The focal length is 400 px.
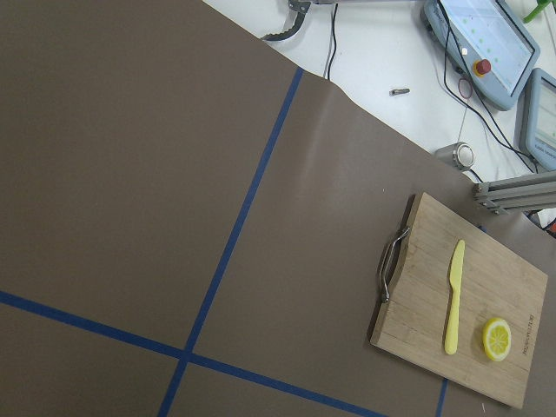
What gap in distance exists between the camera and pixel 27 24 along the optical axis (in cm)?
41.4

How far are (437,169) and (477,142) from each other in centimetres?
27.7

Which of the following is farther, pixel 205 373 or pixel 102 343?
pixel 205 373

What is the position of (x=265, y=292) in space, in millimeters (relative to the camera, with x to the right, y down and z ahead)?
(-16, 101, 498)

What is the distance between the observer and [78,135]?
1.393 feet

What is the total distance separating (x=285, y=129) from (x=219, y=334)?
271 mm

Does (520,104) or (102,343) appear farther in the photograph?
(520,104)

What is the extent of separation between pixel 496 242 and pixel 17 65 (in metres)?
0.710

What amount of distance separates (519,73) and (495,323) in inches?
23.38

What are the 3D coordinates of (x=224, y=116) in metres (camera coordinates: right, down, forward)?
(-0.066, -0.116, 0.499)

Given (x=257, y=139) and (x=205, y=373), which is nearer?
(x=205, y=373)

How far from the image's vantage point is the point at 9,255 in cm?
38.7

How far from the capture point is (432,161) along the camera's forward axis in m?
0.646

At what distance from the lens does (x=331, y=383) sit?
526 millimetres

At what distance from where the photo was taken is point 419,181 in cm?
63.0

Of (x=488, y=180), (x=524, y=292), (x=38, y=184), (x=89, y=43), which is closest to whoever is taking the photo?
(x=38, y=184)

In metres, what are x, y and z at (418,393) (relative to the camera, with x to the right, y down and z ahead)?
(0.203, 0.265, 0.587)

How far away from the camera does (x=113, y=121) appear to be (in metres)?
0.441

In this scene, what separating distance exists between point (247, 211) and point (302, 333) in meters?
0.171

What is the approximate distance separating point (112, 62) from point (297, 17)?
346 millimetres

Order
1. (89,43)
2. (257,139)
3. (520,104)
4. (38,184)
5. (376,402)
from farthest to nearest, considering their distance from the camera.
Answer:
(520,104) → (376,402) → (257,139) → (89,43) → (38,184)

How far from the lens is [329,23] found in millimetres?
717

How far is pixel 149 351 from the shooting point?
0.433 metres
